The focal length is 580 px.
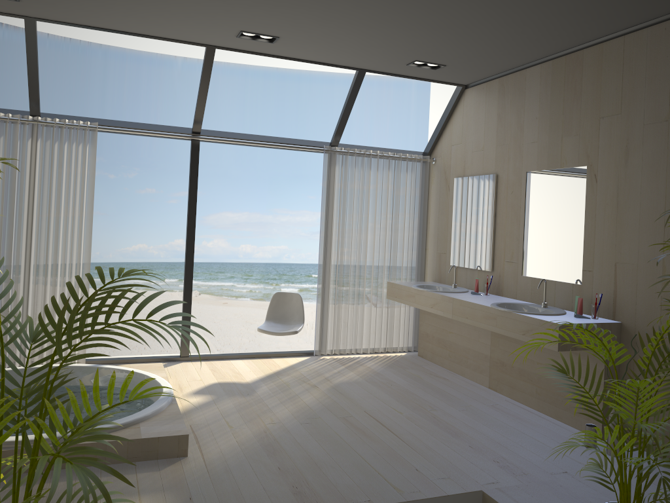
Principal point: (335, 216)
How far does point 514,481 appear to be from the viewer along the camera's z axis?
312 centimetres

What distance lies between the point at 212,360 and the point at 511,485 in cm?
315

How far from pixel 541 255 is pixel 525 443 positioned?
1.53m

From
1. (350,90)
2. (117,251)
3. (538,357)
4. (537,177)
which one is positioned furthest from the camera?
(117,251)

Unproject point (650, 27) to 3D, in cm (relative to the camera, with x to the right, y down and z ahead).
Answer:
(205, -123, 377)

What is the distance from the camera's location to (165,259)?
1520 cm

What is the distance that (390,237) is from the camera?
6.00m

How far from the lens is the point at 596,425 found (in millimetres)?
3850

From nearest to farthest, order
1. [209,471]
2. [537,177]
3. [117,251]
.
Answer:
[209,471]
[537,177]
[117,251]

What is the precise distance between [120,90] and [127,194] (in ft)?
8.74

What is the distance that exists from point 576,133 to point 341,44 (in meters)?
1.92

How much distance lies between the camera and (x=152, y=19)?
4206 millimetres

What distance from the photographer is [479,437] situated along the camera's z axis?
375 centimetres

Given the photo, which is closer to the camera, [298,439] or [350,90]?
[298,439]

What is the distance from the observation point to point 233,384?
468 centimetres

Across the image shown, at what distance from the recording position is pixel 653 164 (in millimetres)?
3697

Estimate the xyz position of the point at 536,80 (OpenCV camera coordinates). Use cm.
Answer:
(166, -112, 476)

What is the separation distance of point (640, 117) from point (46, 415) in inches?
148

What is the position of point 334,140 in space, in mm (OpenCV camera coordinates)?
(-10, -765, 5821)

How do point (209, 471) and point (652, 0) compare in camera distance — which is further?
point (652, 0)

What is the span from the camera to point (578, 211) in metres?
4.28

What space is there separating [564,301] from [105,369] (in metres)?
3.52

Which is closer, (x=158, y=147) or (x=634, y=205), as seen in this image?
(x=634, y=205)
